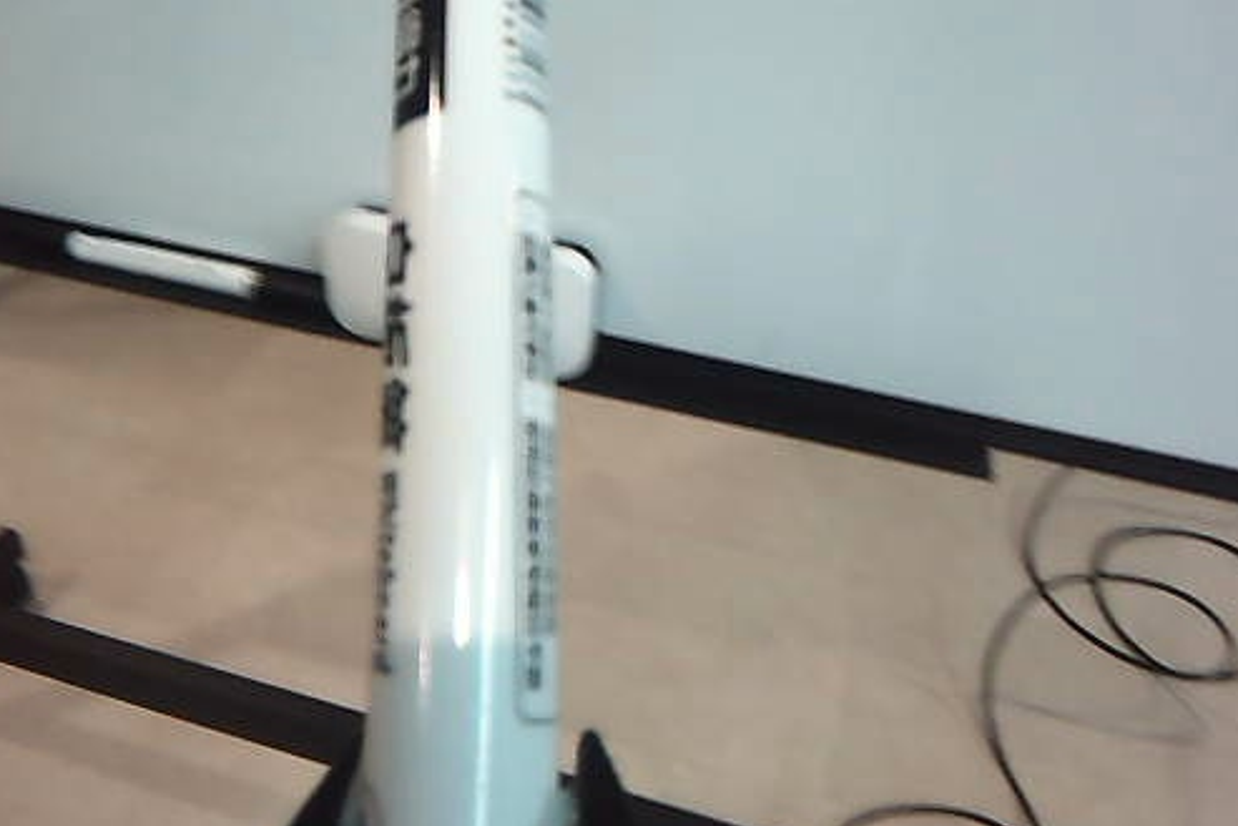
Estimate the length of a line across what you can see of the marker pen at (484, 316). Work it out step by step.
Real span: about 1.4 cm
Edge pixels: (387, 318), (551, 315)
Span in pixels = sqrt((551 - 387)^2 + (318 - 315)^2) = 164 px
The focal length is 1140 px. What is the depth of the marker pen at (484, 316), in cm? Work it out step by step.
Distance = focal length * real span / span in pixels = 1140 * 1.4 / 164 = 9.7 cm
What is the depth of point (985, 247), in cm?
44.4
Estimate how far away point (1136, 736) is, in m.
1.153
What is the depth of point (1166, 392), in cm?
44.9
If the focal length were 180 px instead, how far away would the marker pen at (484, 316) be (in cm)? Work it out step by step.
Distance = focal length * real span / span in pixels = 180 * 1.4 / 164 = 1.5 cm
